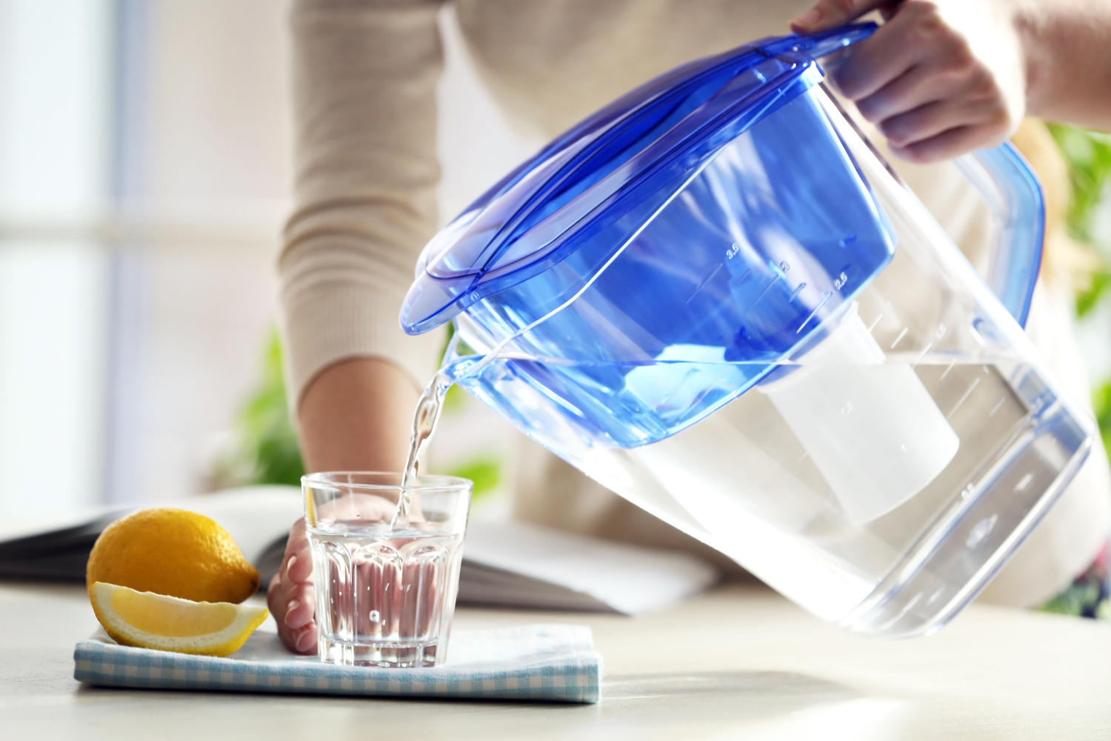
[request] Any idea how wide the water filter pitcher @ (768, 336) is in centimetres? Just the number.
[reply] 22.9
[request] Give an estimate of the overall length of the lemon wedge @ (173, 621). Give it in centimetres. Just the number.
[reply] 7.0
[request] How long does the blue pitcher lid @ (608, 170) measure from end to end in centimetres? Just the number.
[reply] 22.7
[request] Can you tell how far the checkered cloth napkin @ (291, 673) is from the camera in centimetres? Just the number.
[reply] 68.4
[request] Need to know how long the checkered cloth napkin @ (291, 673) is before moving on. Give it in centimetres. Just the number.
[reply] 22.0
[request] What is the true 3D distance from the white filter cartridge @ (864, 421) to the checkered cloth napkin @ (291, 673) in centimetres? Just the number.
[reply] 26.7
